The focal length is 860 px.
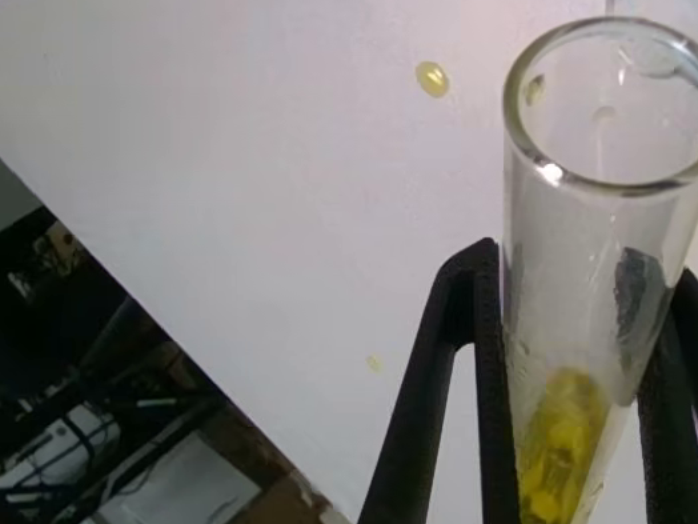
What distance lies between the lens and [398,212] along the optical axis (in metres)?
0.29

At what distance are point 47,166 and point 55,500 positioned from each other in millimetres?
1733

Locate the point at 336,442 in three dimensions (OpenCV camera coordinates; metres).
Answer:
(-0.005, 0.089, 0.427)

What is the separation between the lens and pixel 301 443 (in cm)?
46.0

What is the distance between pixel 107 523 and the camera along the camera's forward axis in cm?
260.2

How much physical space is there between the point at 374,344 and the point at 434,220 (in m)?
0.09

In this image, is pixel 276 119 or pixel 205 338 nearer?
pixel 276 119

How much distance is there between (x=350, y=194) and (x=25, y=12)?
187 millimetres

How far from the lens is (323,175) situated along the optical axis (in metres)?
0.31

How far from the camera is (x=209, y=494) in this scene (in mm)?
2647

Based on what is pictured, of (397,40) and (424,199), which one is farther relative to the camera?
(424,199)

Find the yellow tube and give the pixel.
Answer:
(604, 231)

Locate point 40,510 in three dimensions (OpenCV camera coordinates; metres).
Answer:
(-0.665, 0.548, 2.000)

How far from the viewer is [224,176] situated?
360 mm

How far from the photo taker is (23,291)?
1.77m

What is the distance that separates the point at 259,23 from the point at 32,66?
18.2cm

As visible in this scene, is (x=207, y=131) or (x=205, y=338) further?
(x=205, y=338)

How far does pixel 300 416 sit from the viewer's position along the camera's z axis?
1.443 ft
